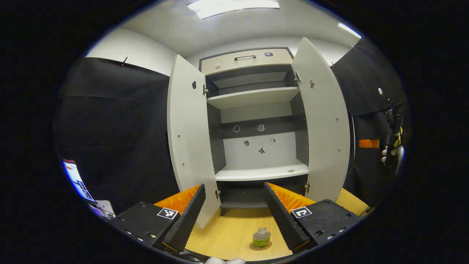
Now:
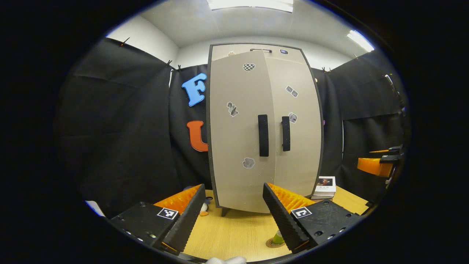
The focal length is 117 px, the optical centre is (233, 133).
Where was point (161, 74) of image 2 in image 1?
[167, 88]
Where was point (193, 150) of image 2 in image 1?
hidden
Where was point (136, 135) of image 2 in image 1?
[149, 144]
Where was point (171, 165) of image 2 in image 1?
hidden
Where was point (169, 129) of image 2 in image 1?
hidden
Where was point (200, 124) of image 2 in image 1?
hidden
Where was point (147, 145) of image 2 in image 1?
[160, 152]
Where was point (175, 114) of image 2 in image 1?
hidden
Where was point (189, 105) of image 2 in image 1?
hidden
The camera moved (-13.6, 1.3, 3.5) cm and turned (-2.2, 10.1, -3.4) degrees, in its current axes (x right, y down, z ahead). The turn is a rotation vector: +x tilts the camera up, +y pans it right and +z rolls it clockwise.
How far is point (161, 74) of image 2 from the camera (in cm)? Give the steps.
In image 1: (167, 88)
Lens distortion: too large to triangulate
Depth ≈ 82.3 cm
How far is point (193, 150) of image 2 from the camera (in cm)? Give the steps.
In image 1: hidden, so can't triangulate
Depth ≈ 105.1 cm
